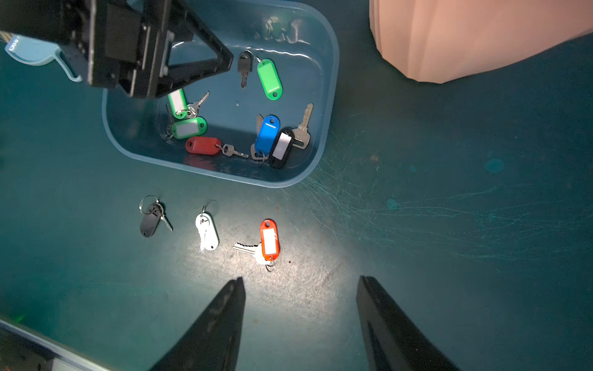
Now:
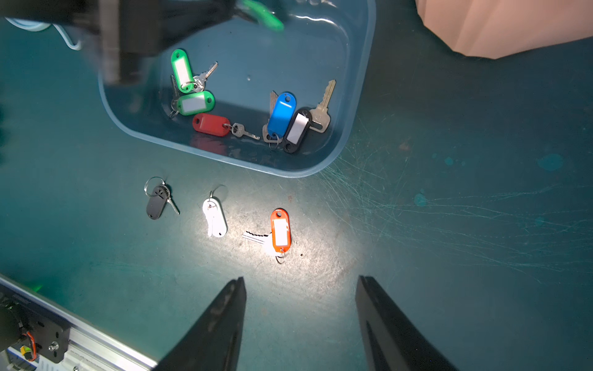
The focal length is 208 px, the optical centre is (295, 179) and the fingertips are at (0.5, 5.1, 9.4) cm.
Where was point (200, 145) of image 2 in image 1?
[193, 164]
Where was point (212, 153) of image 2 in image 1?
[204, 169]
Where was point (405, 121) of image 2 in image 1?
[374, 136]
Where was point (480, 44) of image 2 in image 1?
[425, 71]
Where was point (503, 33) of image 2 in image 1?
[438, 64]
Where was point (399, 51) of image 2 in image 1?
[364, 78]
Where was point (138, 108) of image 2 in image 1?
[135, 133]
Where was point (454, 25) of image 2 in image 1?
[403, 57]
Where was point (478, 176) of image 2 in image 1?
[438, 180]
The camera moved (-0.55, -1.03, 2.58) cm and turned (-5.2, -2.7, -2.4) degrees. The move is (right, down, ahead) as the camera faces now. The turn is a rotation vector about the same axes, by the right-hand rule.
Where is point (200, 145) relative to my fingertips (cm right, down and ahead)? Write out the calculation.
In image 1: (193, 164)
Lens distortion: small
Corrected for the turn = (193, 164) rotated by (5.2, 2.7, 2.4) degrees = (205, 141)
Disparity in x = 205 - 200 = 5 px, too small to triangulate
Depth by eye ~ 20.2 cm
Right of the camera ~ -9.2 cm
Down from the camera ~ -3.1 cm
Offset = (right, down, depth) - fingertips = (-9.2, -3.1, 20.2) - (0.5, 5.1, 9.4) = (-9.7, -8.2, 10.8) cm
Would closing now pinch that exact spot? no
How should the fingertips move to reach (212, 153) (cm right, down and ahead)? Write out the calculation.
In image 1: (204, 169)
Lens distortion: small
Corrected for the turn = (204, 169) rotated by (5.2, 2.7, 2.4) degrees = (216, 147)
Disparity in y = 147 - 153 = -6 px, too small to triangulate
Depth by eye ~ 18.6 cm
Right of the camera = (x - centre x) * depth / focal length = (212 - 295) * 18.6 / 208 = -7.4 cm
Down from the camera = (y - centre y) * depth / focal length = (153 - 179) * 18.6 / 208 = -2.3 cm
Offset = (right, down, depth) - fingertips = (-7.4, -2.3, 18.6) - (0.5, 5.1, 9.4) = (-7.9, -7.4, 9.2) cm
Would closing now pinch that exact spot? no
